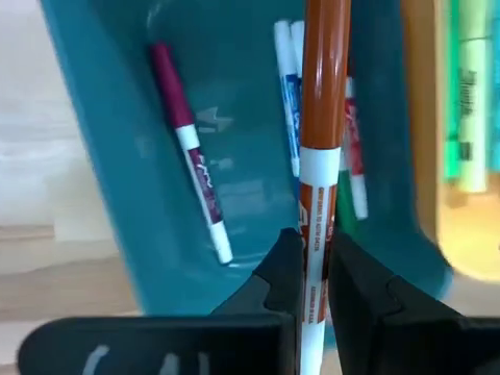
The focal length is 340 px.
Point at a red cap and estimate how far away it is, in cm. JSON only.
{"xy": [179, 114], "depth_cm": 19.7}
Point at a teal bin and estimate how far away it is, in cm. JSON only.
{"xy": [217, 34], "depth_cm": 20.2}
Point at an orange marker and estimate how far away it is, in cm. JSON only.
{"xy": [317, 202], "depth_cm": 9.1}
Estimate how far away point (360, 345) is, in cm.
7.1
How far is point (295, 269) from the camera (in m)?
0.078
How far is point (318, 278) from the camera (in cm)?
9.7
